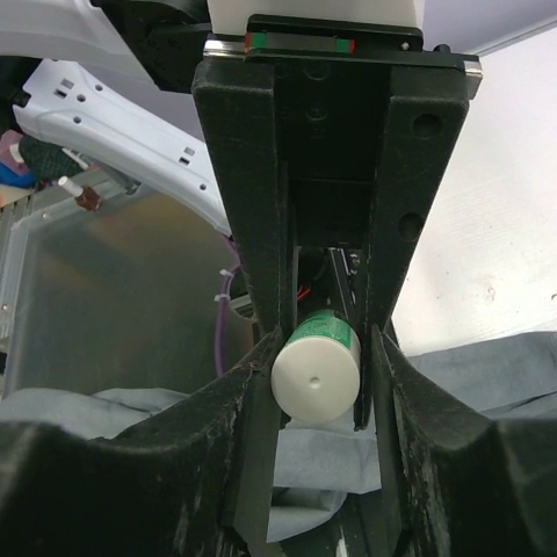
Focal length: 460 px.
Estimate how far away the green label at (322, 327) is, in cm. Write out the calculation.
Physical size ≈ 1.5 cm
Opposite edges: (300, 325), (351, 330)
Size in the image = √((351 - 300)² + (330 - 325)²) = 51 px
Distance = focal length × physical size / size in the image = 460 × 1.5 / 51 = 13.5 cm
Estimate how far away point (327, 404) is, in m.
0.118
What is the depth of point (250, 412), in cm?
10.5
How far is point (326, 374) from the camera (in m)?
0.117
